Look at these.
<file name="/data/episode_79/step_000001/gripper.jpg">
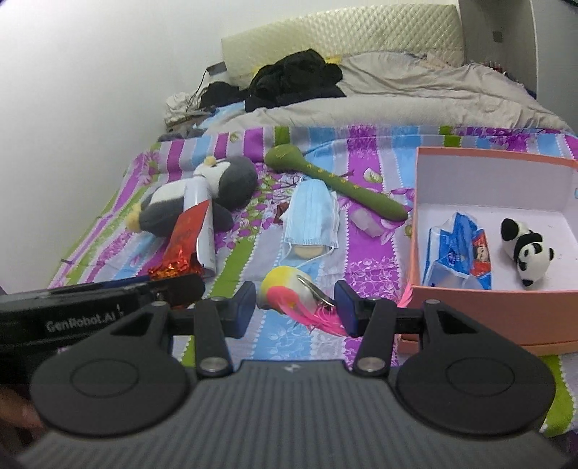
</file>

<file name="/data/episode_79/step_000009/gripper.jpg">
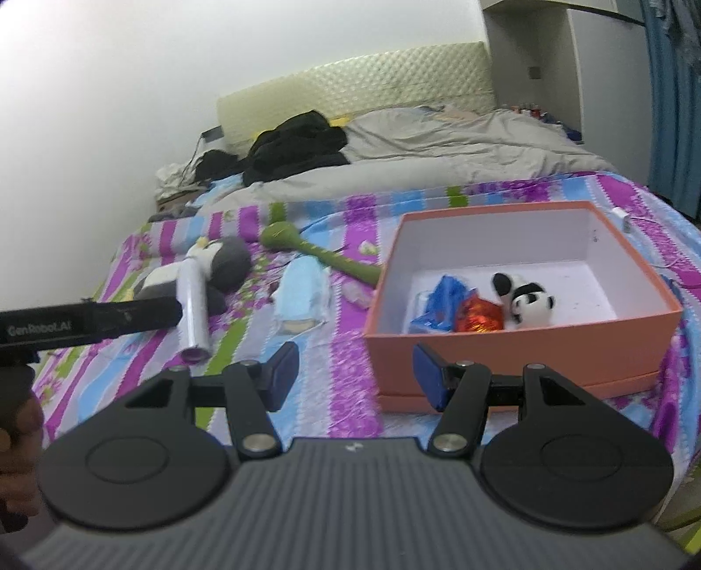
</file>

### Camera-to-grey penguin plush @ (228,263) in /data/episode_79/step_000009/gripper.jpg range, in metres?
0.650 m

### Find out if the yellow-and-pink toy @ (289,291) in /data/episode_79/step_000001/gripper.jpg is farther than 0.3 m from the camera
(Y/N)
N

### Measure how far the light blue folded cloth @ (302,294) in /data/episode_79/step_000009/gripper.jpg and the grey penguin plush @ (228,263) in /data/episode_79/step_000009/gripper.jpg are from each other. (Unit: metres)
0.203 m

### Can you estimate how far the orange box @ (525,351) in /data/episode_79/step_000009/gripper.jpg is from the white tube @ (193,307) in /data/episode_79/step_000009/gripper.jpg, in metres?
0.524 m

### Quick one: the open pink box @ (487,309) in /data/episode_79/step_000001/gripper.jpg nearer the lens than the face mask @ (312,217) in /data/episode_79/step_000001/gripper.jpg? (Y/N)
Y

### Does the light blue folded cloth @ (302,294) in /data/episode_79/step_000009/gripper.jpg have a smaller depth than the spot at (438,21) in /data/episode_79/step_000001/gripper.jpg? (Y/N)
Y

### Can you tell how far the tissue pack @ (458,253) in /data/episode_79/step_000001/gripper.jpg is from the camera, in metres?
0.281 m

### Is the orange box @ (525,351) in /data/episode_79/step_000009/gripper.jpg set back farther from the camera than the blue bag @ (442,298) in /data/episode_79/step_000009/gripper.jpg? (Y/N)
N

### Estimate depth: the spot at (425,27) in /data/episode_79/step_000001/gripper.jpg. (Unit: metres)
1.321 m

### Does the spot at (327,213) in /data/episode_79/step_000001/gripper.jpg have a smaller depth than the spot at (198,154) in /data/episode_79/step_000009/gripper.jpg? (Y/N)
Y

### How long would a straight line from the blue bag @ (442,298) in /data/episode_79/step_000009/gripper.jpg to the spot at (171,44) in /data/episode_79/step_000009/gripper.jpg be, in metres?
2.539 m

